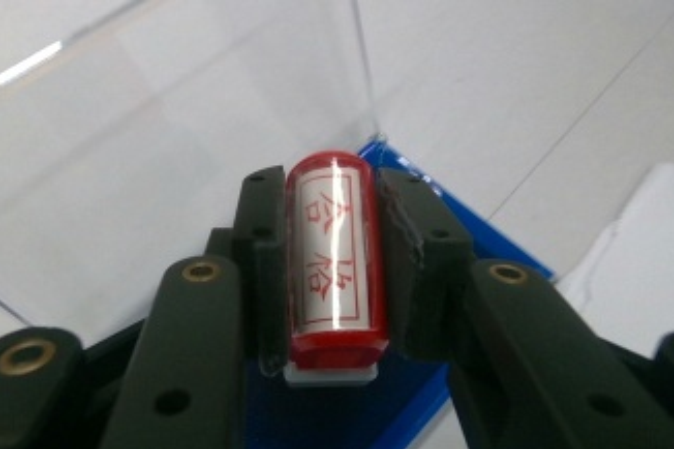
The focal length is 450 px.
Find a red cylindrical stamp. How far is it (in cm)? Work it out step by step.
Location: (333, 255)
Opposite edges: (326, 152), (341, 368)
Apparent size = √((341 − 326)² + (368 − 152)²) = 217 px
True size ≈ 5.2 cm
Distance = focal length × true size ÷ apparent size = 450 × 5.2 ÷ 217 = 10.8 cm
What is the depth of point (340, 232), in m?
0.10
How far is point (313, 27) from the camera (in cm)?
23.2
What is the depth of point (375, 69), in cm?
21.9
